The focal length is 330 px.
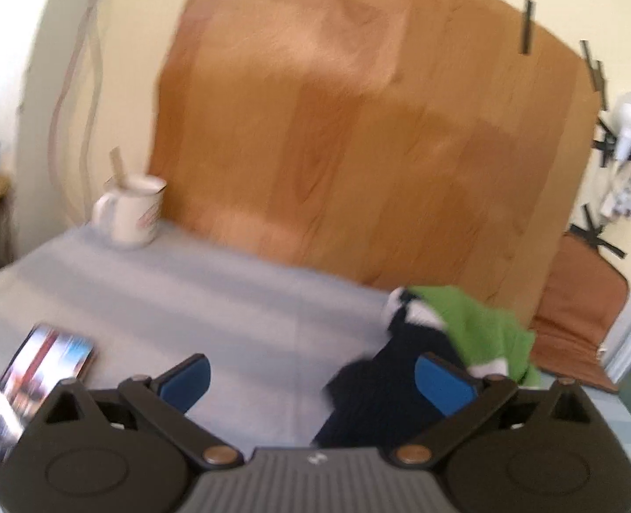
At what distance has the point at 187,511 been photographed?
38 millimetres

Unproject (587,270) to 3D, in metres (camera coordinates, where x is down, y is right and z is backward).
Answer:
(0.016, 0.502, -0.449)

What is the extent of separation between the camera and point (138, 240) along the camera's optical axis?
41.8 centimetres

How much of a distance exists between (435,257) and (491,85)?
274mm

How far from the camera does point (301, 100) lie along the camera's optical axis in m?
0.387

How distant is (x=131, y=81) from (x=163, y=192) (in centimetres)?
23.4

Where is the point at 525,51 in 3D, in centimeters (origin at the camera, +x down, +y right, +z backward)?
(-31.1, 30.8, -33.6)

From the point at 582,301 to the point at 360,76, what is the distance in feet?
1.825

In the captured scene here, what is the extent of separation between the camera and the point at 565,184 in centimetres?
40.8

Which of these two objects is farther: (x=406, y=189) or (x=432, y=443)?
(x=406, y=189)

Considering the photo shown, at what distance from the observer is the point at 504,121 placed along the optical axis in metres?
0.384

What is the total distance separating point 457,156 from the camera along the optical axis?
41.1cm

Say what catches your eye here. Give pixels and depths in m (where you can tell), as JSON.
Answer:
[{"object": "phone", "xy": [24, 401]}, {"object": "brown cushion", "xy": [577, 313], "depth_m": 0.473}, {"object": "wooden headboard", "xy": [353, 133], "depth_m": 0.405}, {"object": "white mug", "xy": [131, 216], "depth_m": 0.396}]

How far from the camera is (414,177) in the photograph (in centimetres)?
42.7

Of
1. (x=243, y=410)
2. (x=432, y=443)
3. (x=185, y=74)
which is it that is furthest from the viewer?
(x=185, y=74)

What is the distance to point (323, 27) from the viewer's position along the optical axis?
34.3 centimetres

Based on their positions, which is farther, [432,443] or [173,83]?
[173,83]

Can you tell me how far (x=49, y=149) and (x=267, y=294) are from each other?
507mm
